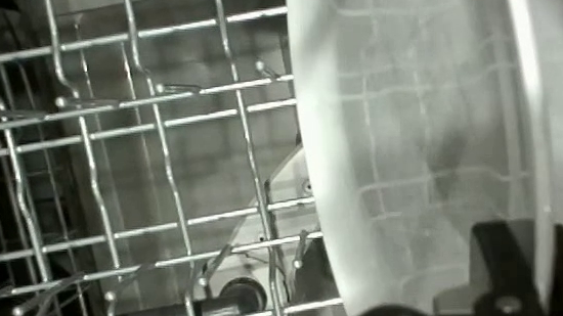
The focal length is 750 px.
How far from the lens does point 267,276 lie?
463mm

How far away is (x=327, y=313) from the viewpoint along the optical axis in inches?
18.25

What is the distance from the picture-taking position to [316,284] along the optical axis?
468 mm

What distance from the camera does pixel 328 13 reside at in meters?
0.26

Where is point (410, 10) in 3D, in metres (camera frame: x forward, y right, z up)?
(0.217, 0.038, 0.043)

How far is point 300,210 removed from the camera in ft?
1.54

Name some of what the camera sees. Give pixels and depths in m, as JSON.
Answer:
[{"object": "white plate", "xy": [396, 71], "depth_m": 0.233}]

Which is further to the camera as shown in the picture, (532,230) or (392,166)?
(392,166)

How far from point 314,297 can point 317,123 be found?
206mm

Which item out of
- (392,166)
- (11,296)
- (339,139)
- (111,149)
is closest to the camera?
(392,166)

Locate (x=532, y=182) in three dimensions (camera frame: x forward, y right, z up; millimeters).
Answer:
(143, 50, -5)

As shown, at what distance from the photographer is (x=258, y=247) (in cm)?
45.2

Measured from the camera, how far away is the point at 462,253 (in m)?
0.21

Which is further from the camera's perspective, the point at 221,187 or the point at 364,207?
the point at 221,187

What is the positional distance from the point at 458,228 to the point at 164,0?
2.079ft

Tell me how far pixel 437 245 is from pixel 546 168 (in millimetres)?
88

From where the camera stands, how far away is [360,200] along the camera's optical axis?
27.2 centimetres
